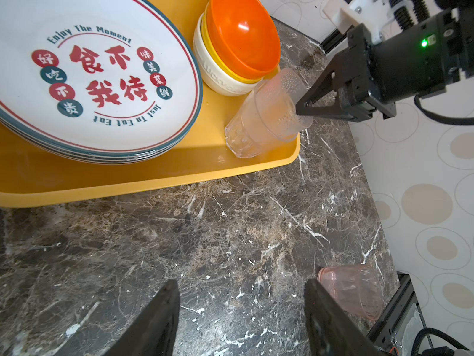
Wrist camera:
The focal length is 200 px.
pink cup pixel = (353, 290)
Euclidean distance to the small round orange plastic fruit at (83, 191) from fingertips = no small round orange plastic fruit in this image
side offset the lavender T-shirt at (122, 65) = not found
